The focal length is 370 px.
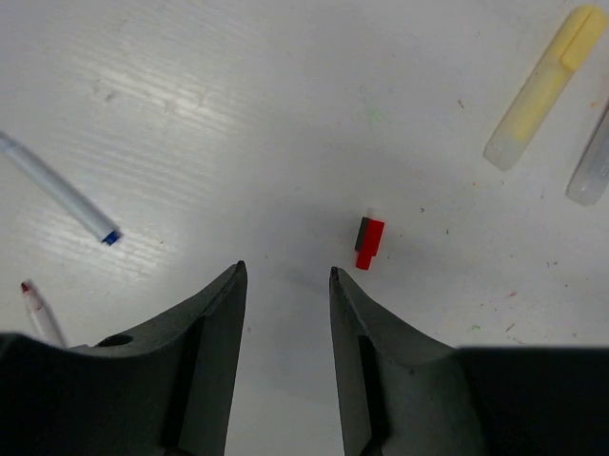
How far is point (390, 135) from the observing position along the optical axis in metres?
0.245

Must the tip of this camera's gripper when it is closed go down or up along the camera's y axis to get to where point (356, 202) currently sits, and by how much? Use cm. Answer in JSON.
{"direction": "up", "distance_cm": 3.6}

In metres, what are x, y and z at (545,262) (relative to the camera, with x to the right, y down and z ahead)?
(0.187, 0.025, 0.285)

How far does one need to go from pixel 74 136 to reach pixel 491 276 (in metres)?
0.293

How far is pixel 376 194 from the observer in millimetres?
250

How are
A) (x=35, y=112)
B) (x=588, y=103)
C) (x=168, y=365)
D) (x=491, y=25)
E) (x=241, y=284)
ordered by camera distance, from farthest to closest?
(x=588, y=103)
(x=491, y=25)
(x=35, y=112)
(x=241, y=284)
(x=168, y=365)

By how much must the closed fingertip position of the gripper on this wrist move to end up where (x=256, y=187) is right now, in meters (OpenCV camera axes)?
(-0.023, -0.045, 0.084)

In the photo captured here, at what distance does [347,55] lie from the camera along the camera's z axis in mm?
231

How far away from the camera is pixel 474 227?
26.8cm

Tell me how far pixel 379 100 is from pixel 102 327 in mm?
226

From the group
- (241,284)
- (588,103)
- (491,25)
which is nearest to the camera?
(241,284)

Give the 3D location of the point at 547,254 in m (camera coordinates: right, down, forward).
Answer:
(0.188, 0.018, 0.284)

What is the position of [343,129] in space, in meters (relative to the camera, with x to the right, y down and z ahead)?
(0.026, -0.065, 0.238)

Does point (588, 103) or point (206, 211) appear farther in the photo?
point (588, 103)

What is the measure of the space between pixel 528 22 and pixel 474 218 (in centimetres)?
13.8

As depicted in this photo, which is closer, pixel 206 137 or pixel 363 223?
pixel 206 137

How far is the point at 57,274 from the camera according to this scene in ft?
0.719

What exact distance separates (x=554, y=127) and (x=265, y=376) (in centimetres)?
27.3

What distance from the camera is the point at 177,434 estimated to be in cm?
7.3

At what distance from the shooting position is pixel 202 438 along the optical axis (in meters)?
0.087

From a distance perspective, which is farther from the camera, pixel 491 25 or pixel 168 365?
pixel 491 25

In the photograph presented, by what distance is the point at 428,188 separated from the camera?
0.256 m

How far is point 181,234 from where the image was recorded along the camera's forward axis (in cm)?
22.9

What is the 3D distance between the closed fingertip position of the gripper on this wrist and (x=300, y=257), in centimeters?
9.8

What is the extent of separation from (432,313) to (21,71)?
0.297m

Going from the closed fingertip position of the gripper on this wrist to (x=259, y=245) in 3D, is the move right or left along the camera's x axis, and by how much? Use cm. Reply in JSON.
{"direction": "left", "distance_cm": 2.2}

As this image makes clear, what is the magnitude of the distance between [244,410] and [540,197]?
265 millimetres
